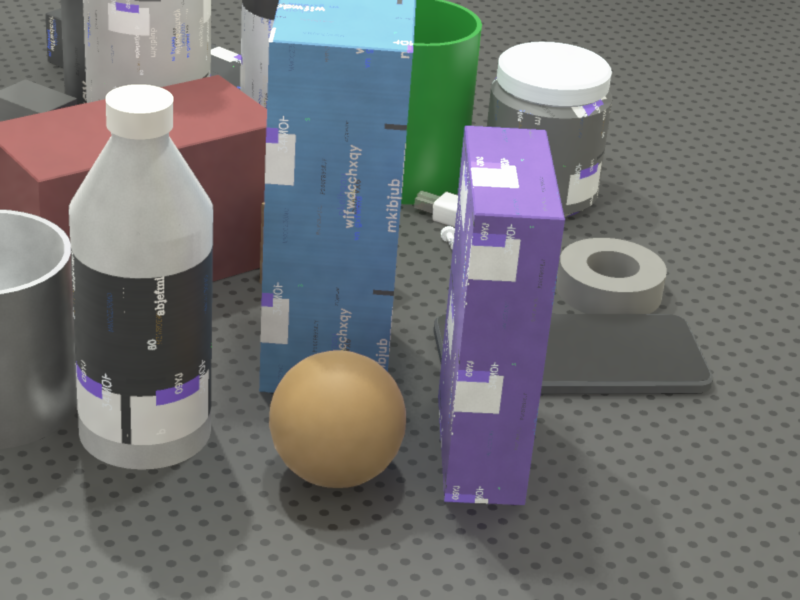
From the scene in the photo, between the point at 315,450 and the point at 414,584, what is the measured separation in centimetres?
7.8

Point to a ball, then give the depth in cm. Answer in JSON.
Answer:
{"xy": [337, 419], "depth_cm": 75.0}

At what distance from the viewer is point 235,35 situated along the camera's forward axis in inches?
49.84

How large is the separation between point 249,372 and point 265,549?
14.6cm

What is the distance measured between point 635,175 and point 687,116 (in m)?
0.115

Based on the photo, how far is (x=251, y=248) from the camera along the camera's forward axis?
95.3cm

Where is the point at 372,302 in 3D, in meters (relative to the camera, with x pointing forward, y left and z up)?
(0.824, 0.014, -0.001)

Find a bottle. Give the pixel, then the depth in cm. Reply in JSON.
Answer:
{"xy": [142, 291], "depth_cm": 73.9}

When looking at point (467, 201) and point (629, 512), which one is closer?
point (467, 201)

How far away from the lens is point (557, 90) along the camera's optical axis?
3.256ft

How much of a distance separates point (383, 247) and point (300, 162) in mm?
62

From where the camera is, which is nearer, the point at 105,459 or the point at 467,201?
the point at 467,201

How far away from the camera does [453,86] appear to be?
1.012 m

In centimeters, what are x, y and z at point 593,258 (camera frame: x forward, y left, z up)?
(97.2, -11.7, 2.5)

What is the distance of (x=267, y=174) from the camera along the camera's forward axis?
0.787 m

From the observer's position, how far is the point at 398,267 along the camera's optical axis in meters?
0.977

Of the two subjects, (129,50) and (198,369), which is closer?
(198,369)

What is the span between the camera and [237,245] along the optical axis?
94.5 centimetres

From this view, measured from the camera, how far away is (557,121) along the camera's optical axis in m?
1.000
